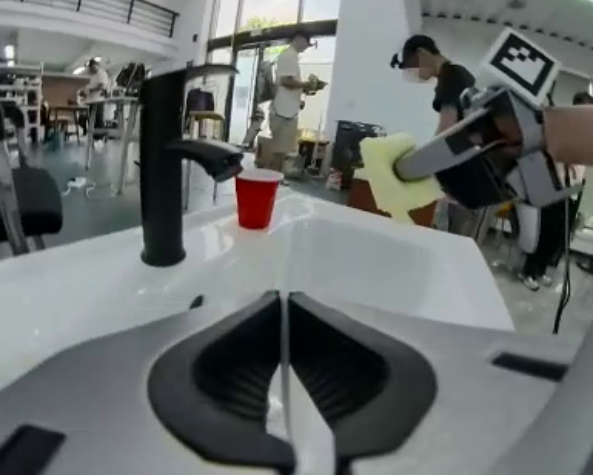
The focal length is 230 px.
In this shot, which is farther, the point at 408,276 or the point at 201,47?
the point at 201,47

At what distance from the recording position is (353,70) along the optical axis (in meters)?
2.964

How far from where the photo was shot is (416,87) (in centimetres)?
270.8

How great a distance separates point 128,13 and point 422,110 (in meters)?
6.690

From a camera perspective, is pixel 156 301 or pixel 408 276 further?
pixel 408 276

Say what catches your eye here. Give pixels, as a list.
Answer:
- plate [285, 364]

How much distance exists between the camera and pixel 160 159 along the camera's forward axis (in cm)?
17.5

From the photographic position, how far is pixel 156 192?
0.611ft

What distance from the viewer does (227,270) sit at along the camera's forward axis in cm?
25.1

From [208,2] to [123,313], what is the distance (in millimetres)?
6711

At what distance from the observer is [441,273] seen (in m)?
0.314

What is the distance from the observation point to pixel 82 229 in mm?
1049

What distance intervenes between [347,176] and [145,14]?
6279 mm

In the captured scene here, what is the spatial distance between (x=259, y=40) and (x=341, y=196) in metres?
3.882

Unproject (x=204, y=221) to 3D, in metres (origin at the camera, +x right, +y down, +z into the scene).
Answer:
(-0.129, -0.020, 0.313)

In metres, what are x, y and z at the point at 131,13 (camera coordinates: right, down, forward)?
(-3.924, -5.042, 3.044)

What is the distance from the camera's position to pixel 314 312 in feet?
0.314

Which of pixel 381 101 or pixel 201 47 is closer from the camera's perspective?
pixel 381 101
